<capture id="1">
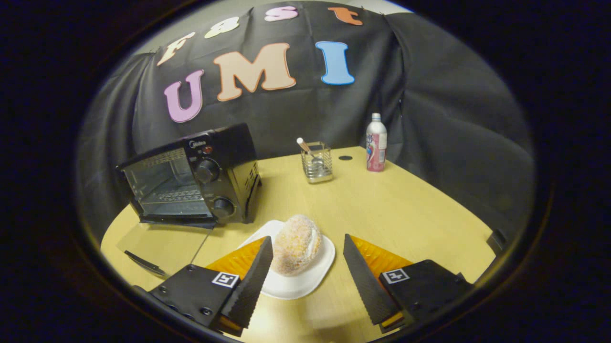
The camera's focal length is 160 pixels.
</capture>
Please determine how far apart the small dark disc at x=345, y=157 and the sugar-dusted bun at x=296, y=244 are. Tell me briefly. Best guess: 47.6 cm.
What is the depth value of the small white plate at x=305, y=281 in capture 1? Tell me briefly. Around 15.5 cm.
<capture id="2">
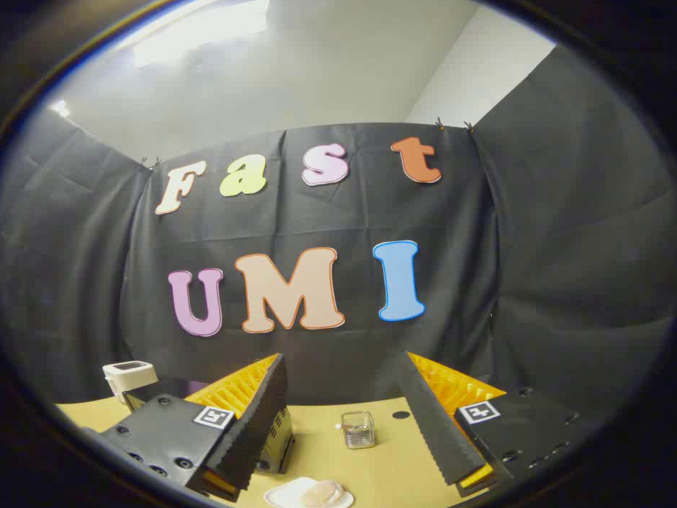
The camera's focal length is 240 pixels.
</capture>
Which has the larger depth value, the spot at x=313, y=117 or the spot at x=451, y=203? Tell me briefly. The more distant is the spot at x=313, y=117.
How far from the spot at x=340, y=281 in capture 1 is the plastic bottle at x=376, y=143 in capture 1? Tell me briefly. Just about 39.3 cm.
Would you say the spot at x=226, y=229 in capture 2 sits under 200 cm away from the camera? yes
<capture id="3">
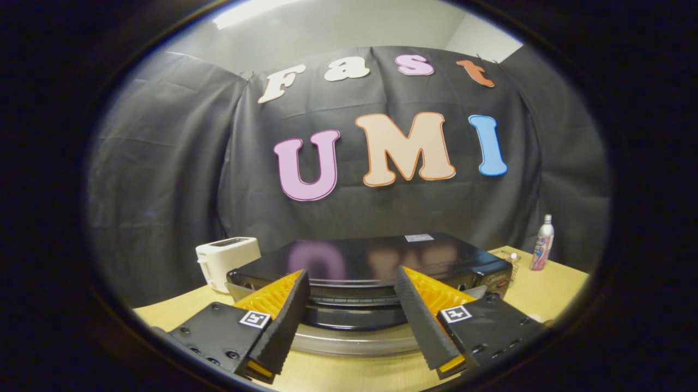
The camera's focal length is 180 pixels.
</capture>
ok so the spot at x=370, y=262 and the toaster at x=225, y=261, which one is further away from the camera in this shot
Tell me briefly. That's the toaster at x=225, y=261.
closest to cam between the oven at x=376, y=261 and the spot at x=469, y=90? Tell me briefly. Pretty sure it's the oven at x=376, y=261.
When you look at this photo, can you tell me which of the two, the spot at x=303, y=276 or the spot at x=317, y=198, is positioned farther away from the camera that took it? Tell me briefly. The spot at x=317, y=198 is the more distant one.
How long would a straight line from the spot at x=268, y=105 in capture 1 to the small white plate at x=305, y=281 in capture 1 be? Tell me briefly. It's about 71.2 cm.
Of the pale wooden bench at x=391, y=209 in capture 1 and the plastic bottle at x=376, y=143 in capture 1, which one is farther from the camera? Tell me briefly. That would be the plastic bottle.
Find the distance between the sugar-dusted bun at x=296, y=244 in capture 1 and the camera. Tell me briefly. Depth: 17.7 cm.
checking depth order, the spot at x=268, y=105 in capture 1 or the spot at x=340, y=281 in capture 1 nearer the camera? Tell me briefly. Should be the spot at x=340, y=281 in capture 1.
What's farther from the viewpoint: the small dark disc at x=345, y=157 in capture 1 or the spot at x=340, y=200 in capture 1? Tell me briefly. the small dark disc at x=345, y=157 in capture 1
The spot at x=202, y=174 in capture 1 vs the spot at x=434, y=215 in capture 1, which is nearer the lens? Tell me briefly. Closer: the spot at x=202, y=174 in capture 1
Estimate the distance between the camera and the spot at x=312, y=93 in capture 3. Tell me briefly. Somewhere near 68.7 cm.
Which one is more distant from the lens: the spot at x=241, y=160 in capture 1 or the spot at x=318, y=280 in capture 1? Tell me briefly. The spot at x=241, y=160 in capture 1 is the farther one.
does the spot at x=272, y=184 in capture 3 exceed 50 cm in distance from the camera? yes
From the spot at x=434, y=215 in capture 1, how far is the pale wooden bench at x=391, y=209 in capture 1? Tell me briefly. It comes to 10.4 cm.
